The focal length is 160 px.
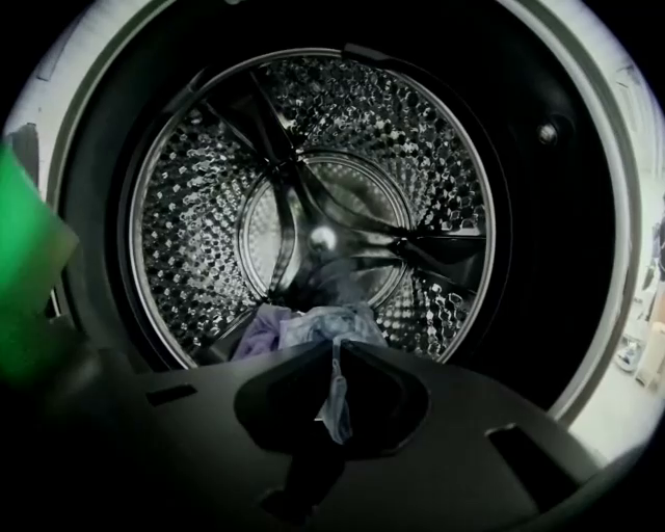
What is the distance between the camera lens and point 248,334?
0.263 m

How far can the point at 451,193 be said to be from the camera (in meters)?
0.235

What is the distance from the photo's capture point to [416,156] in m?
0.260

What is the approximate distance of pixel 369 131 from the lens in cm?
28.6

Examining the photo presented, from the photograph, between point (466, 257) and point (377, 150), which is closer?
point (466, 257)

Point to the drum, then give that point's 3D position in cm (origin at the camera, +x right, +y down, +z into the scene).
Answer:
[312,177], at (-7.5, -26.8, 43.2)

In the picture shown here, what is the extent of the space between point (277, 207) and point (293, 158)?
0.158 m

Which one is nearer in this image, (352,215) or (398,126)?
(398,126)

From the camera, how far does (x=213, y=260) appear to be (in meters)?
0.344

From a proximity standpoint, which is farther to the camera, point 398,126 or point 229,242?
point 229,242

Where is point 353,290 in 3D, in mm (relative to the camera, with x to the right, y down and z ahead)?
(51, 74, 481)

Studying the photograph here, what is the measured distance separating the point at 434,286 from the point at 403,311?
0.346 ft

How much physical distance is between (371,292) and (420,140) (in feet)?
1.311

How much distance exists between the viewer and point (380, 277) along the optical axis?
0.465 metres

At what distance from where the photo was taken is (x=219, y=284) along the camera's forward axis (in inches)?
13.75

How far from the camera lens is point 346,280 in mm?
481

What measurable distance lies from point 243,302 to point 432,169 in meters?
0.558

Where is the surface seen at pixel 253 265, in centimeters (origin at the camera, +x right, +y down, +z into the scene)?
(-26.7, -0.3, 46.4)
